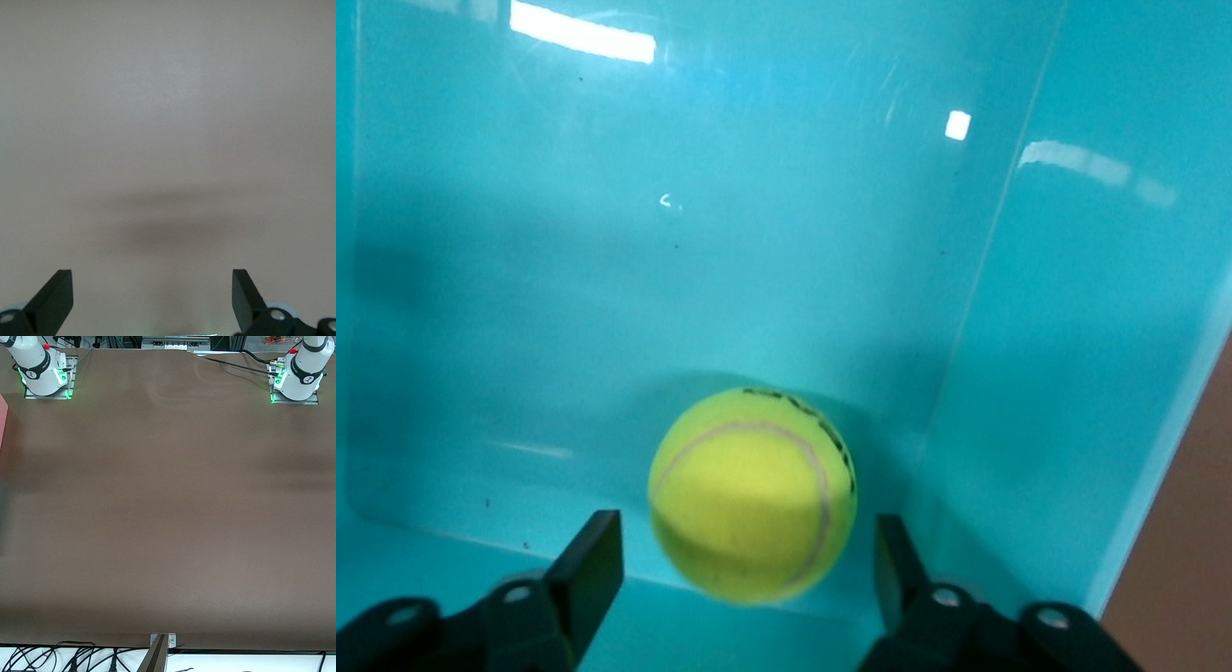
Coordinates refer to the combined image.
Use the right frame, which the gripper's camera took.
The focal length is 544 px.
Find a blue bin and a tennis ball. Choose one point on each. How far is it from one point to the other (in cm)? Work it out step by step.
Blue bin: pixel (617, 210), depth ≈ 18.4 cm
Tennis ball: pixel (752, 493), depth ≈ 14.9 cm
Offset in the image plane ≈ 9.9 cm
Depth offset = 18.4 - 14.9 = 3.5 cm
Distance = √(offset in the image plane² + depth offset²) = √(9.9² + 3.5²) = 10.5 cm
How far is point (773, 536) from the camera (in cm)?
15.0
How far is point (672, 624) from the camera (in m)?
0.198
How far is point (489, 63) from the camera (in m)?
0.174
